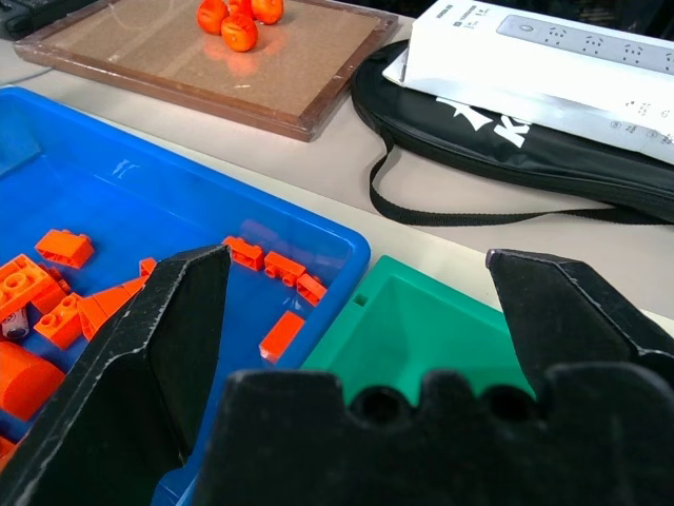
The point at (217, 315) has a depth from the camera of 8 cm.
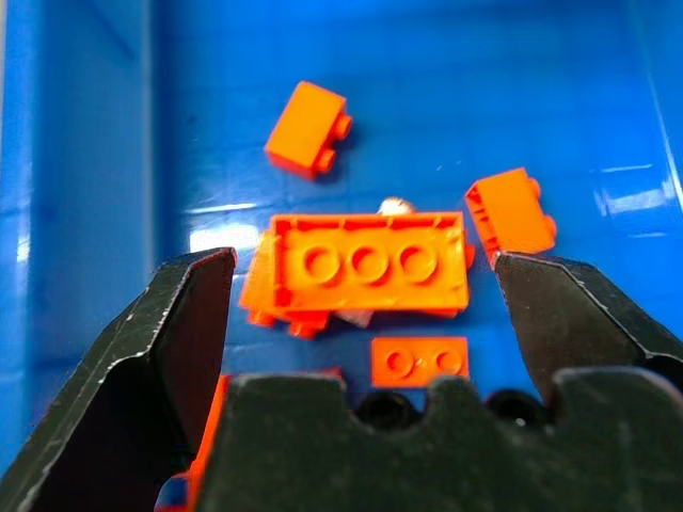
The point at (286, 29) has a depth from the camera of 18 cm.
